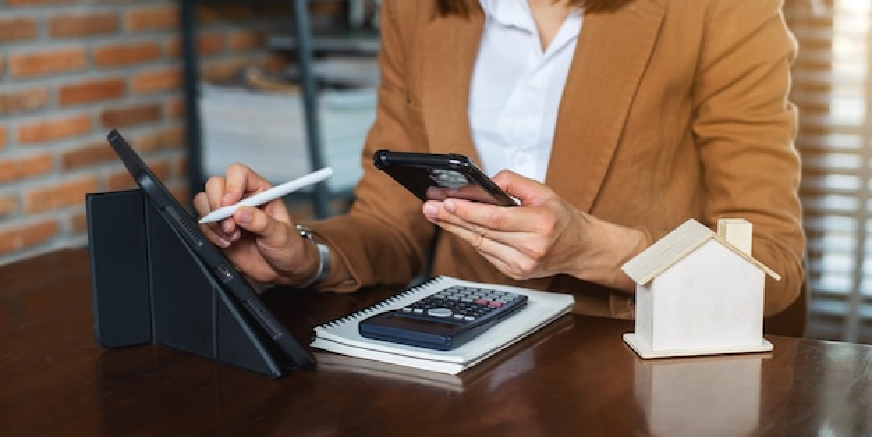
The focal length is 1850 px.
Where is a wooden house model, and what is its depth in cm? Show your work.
Location: (698, 292)
Endpoints: (633, 348), (751, 233)
Apparent size = √((751 − 633)² + (348 − 233)²) = 165 px
True size ≈ 10.0 cm
Depth = focal length × true size / apparent size = 1850 × 10.0 / 165 = 112.1 cm
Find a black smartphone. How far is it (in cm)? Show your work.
Location: (440, 177)
Endpoints: (372, 157), (517, 202)
Apparent size = √((517 − 372)² + (202 − 157)²) = 152 px
True size ≈ 9.2 cm
Depth = focal length × true size / apparent size = 1850 × 9.2 / 152 = 112.0 cm
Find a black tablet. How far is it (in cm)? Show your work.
Location: (211, 255)
Endpoints: (107, 135), (305, 366)
Apparent size = √((305 − 107)² + (366 − 135)²) = 304 px
True size ≈ 18.4 cm
Depth = focal length × true size / apparent size = 1850 × 18.4 / 304 = 112.0 cm
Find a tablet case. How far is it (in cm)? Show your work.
Location: (165, 290)
Endpoints: (87, 209), (279, 376)
Apparent size = √((279 − 87)² + (376 − 209)²) = 254 px
True size ≈ 15.9 cm
Depth = focal length × true size / apparent size = 1850 × 15.9 / 254 = 115.8 cm
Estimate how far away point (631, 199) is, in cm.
137.4
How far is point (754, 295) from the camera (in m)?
1.128
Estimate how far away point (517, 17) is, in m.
1.420
